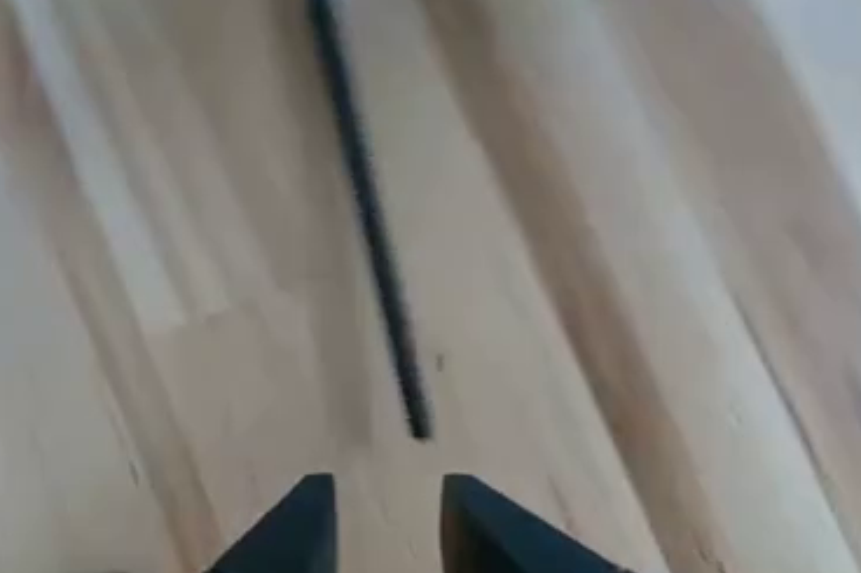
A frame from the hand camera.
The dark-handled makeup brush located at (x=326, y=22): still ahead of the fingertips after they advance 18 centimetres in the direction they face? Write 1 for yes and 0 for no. 0
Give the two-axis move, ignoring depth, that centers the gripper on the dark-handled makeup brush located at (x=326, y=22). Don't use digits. left: one centimetre, up: seven centimetres
